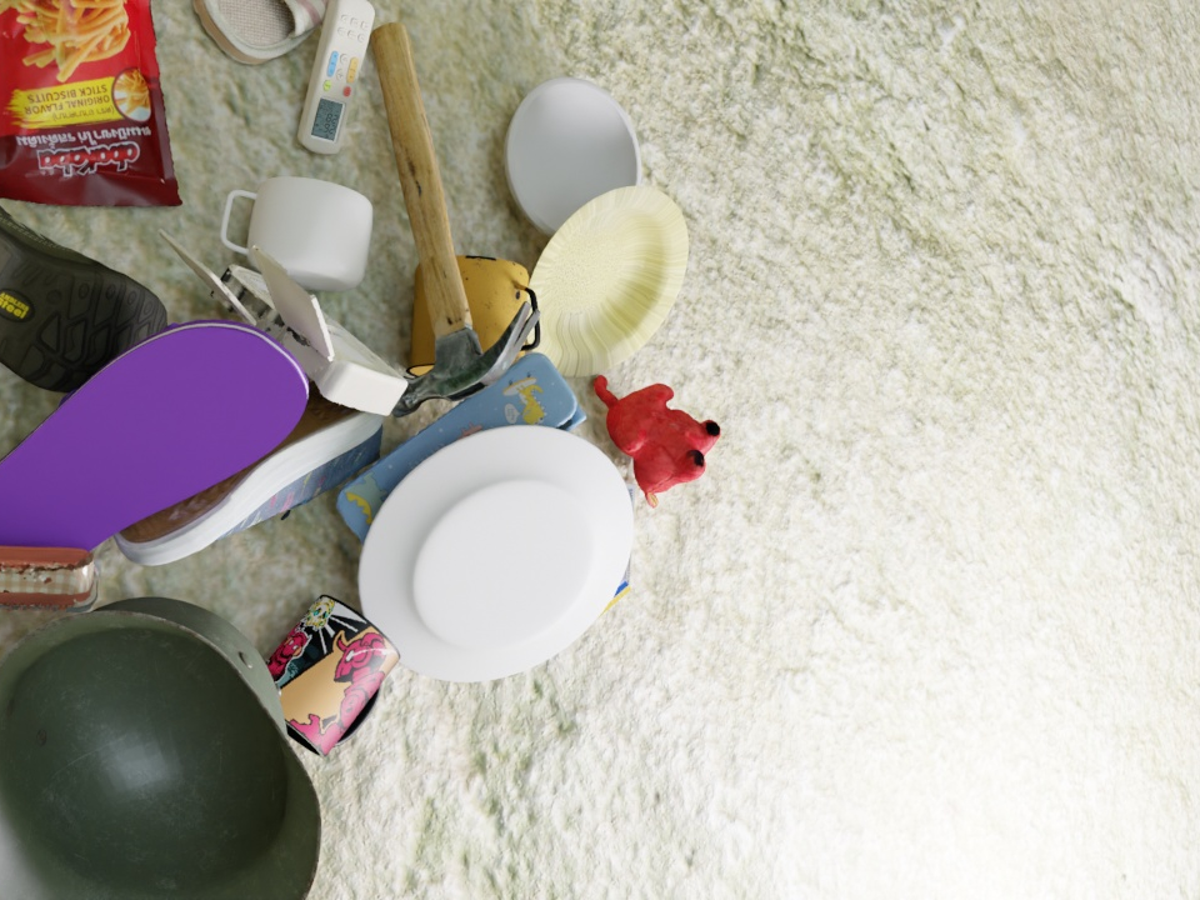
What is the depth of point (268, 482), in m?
0.852
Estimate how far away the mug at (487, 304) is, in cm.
95.7
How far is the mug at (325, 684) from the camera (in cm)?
91.4
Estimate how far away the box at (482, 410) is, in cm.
94.1
